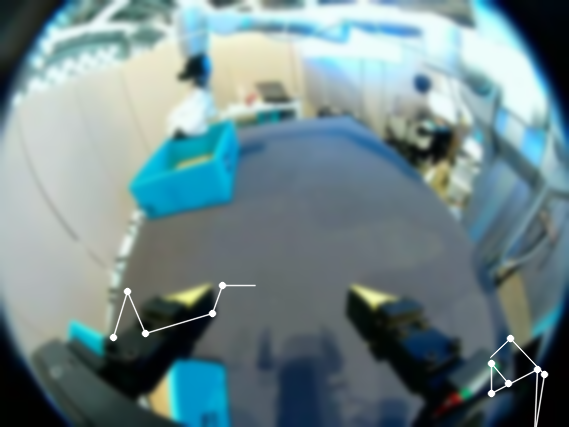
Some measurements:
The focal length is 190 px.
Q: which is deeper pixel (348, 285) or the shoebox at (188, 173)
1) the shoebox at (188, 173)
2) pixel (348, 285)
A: 1)
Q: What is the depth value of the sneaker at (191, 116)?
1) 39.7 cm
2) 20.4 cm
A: 1)
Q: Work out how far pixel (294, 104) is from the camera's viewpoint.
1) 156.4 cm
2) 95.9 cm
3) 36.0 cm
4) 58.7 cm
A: 1)
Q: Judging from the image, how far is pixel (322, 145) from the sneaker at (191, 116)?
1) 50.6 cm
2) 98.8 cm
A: 1)
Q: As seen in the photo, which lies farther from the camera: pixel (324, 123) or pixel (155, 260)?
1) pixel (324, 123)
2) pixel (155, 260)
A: 1)
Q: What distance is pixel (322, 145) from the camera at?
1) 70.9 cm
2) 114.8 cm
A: 1)
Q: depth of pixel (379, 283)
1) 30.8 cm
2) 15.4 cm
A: 1)
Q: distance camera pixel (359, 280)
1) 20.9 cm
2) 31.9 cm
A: 2)
